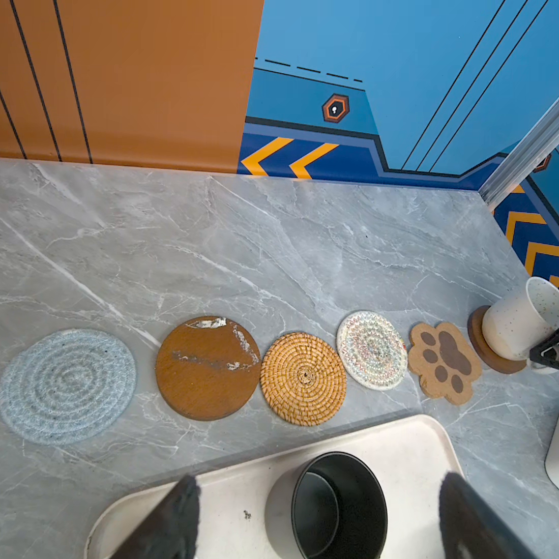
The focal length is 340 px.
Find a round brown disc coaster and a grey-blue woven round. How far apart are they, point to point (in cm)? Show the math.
Round brown disc coaster: pixel (209, 363), depth ≈ 37.3 cm
Grey-blue woven round: pixel (67, 384), depth ≈ 32.4 cm
Gap across the image ≈ 11.9 cm
Depth gap = 37.3 − 32.4 = 4.9 cm
Distance = √(gap across the image² + depth gap²) = √(11.9² + 4.9²) = 12.9 cm
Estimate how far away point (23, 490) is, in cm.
28.2
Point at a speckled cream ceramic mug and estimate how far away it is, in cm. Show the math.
Position in the image: (525, 316)
Edges: (492, 348), (556, 287)
Apparent span = √((556 − 492)² + (348 − 287)²) = 88 px
Physical span ≈ 12.5 cm
Distance from the camera = focal length × physical span / apparent span = 340 × 12.5 / 88 = 48.3 cm
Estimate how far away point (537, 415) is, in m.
0.514
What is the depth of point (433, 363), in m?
0.484
